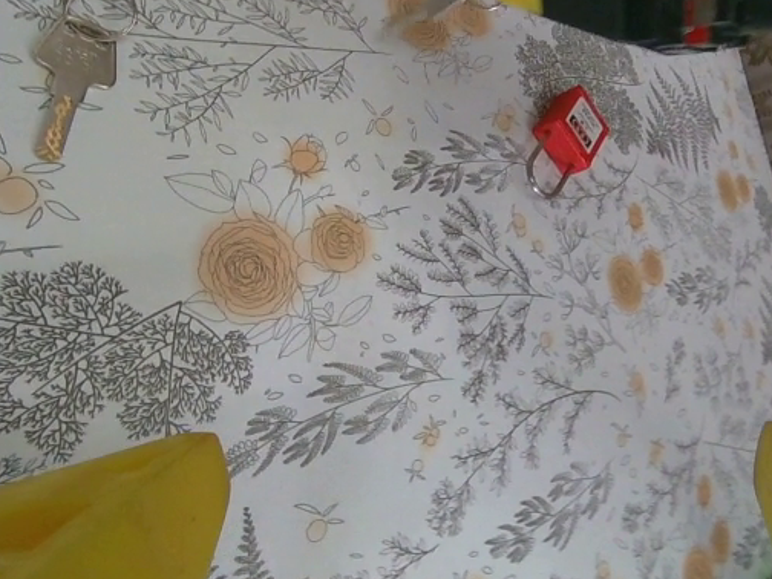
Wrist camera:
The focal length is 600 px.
**Which side of the image centre has room free of the red padlock, right or left?**
Left.

**After a horizontal flip of the picture, which one should I tell a viewer is the leftmost, the key @ column 80, row 62 or the red padlock?**
The red padlock.

**Would shoving the key @ column 80, row 62 rightward bring it closer to the middle of the picture?**
Yes.

**Making a collage where they overlap and the real depth order is kept, which of the key @ column 80, row 62 or the red padlock goes behind?**
The red padlock.

